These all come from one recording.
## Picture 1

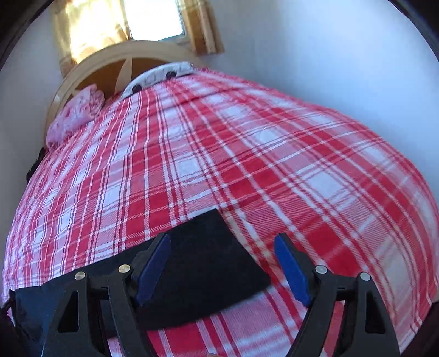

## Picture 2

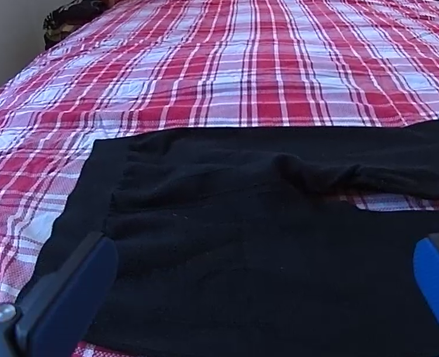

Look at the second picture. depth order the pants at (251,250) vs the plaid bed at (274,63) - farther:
The plaid bed
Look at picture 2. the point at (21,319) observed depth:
73 millimeters
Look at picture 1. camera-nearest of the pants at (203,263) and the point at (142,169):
The pants at (203,263)
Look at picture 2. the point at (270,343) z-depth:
227 millimeters
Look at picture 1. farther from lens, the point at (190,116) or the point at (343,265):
The point at (190,116)
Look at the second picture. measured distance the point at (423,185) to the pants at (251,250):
180 millimeters
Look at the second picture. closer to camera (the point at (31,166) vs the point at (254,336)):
The point at (254,336)
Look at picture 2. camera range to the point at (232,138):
435 millimeters
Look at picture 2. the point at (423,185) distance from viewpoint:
309 millimeters
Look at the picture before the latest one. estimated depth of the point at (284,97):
496 millimeters
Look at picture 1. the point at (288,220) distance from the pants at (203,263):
105 millimeters
